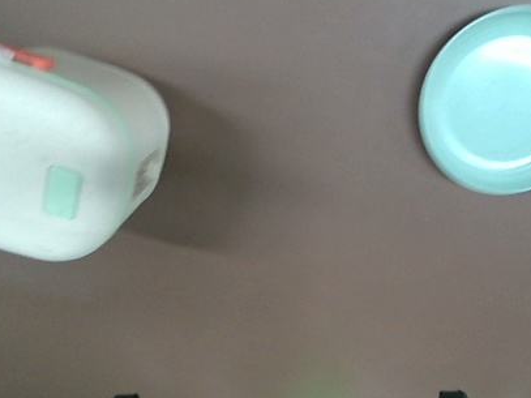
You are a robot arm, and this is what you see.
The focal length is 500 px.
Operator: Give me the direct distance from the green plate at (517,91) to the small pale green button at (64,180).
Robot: 45.7 cm
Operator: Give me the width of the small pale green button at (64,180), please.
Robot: 2.6 cm
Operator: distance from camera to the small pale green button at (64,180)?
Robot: 41.1 cm
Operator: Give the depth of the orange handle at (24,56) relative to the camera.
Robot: 41.6 cm
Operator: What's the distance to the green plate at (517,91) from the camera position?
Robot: 54.6 cm
